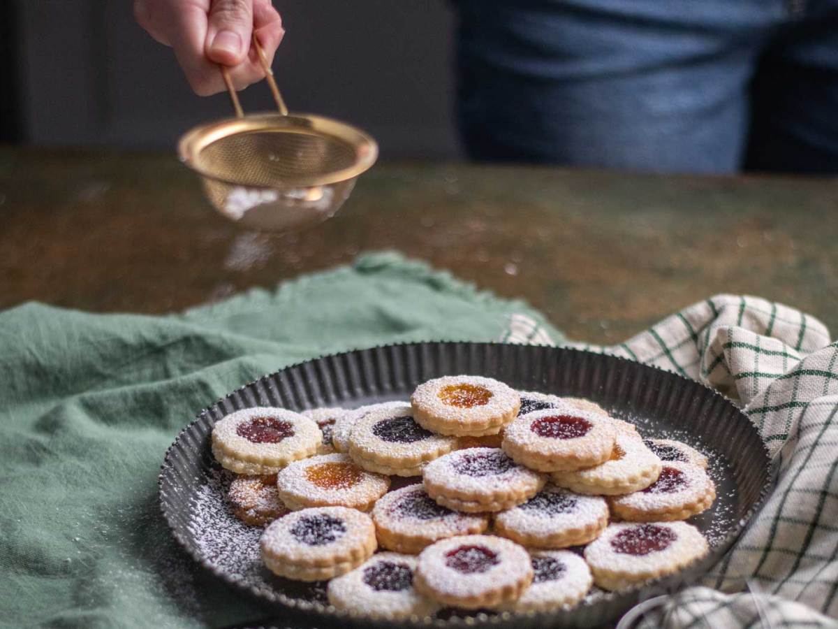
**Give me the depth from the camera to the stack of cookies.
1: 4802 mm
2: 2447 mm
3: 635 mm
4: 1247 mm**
3

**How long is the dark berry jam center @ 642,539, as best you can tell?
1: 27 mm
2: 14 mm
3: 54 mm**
1

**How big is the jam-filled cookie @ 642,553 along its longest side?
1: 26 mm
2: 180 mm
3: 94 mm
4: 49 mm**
4

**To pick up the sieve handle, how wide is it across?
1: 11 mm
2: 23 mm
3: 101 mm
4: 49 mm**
2

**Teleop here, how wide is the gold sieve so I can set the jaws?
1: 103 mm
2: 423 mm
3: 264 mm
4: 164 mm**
1

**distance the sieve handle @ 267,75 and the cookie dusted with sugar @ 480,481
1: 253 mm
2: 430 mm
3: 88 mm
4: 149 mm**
1

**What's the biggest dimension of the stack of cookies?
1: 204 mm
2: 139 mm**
1

